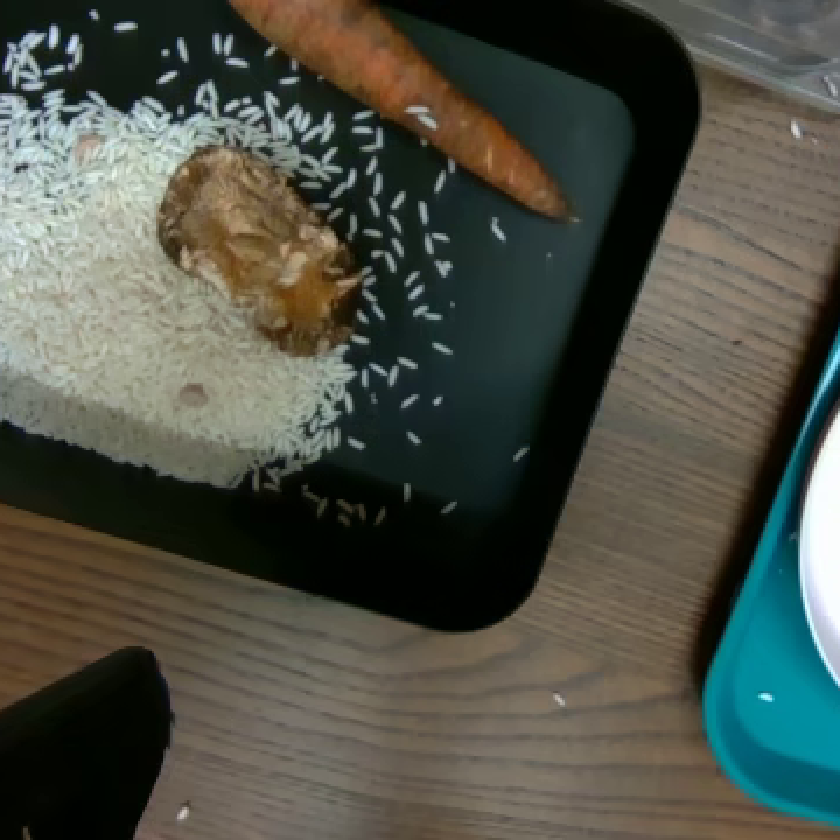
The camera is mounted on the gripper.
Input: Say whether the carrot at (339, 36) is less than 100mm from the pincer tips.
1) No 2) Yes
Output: 1)
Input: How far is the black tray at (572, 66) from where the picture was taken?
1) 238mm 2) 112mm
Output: 1)
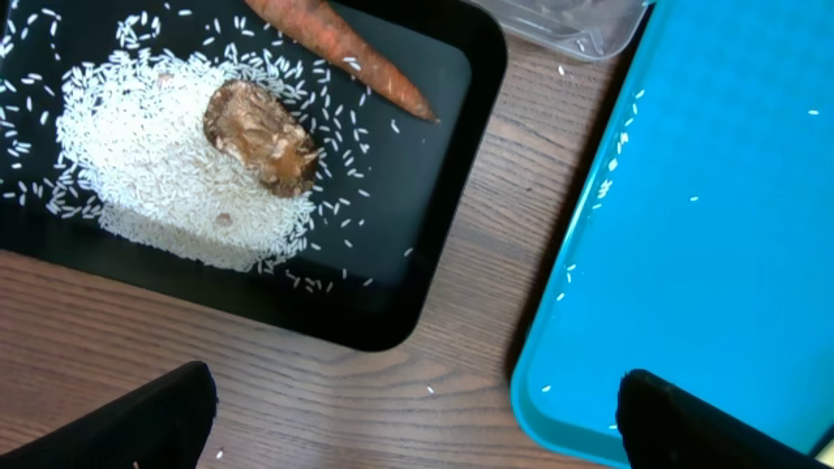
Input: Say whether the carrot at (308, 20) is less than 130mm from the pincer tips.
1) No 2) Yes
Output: 1)
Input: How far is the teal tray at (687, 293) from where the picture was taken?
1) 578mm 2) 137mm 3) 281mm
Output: 3)
